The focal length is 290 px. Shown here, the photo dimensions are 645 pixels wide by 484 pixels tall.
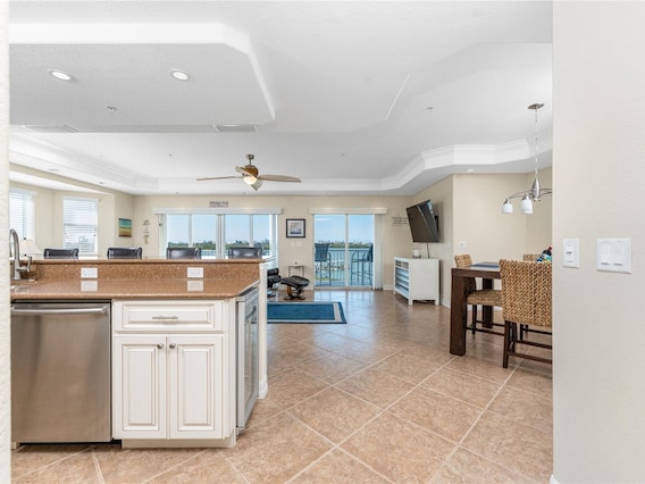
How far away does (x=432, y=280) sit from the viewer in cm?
526

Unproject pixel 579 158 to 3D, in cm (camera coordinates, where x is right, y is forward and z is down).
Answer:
(107, 118, -35)

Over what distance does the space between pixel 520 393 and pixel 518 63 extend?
2.55 metres

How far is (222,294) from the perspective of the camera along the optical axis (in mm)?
1537

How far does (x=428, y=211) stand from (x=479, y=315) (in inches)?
76.7

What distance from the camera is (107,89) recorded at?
2155mm

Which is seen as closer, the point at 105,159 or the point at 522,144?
the point at 522,144

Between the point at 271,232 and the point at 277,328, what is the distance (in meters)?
3.81

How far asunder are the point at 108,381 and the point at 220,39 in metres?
2.04

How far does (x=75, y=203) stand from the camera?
20.4 ft

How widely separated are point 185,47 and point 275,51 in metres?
0.56

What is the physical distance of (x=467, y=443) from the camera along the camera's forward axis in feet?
5.40

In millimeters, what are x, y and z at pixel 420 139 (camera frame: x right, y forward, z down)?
(1363, 3947, -1425)

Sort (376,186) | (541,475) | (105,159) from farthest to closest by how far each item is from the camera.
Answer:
(376,186)
(105,159)
(541,475)

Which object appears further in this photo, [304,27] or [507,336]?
[507,336]

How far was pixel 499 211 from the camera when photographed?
15.7 ft

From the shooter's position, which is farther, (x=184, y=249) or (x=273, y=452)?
(x=184, y=249)

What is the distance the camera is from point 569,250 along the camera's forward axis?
123cm

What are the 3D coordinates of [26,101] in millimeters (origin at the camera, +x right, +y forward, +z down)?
(-2419, 2342, -1147)

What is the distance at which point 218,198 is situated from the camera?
282 inches

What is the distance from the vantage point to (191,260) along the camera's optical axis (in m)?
2.18

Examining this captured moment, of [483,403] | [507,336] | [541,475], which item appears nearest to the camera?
[541,475]

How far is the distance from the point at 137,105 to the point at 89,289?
5.16 ft
